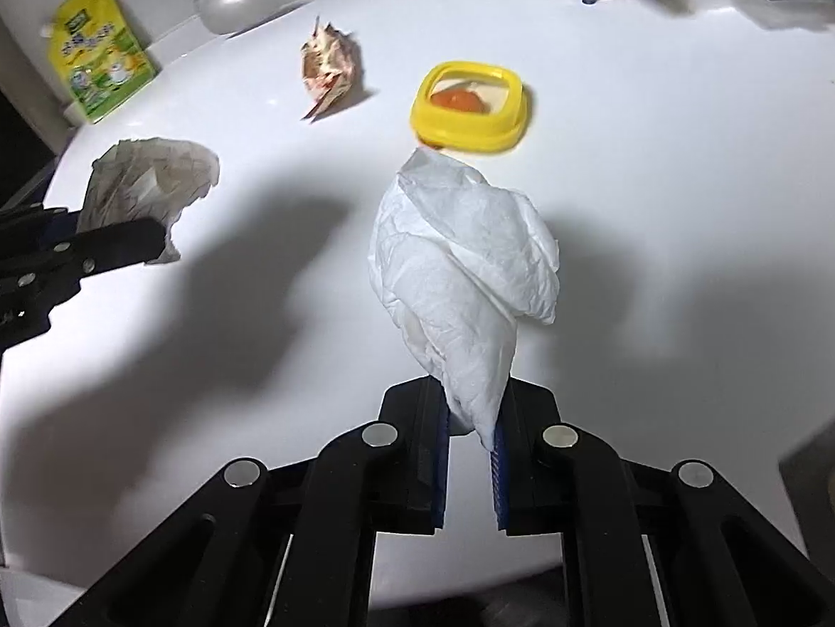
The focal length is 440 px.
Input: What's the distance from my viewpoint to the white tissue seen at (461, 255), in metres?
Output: 0.105 metres.
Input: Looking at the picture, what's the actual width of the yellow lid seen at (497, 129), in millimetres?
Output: 68 millimetres.
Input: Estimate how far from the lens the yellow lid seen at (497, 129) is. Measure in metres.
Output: 0.246 metres.
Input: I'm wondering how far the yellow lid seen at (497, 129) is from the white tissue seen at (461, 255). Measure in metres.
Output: 0.160 metres.
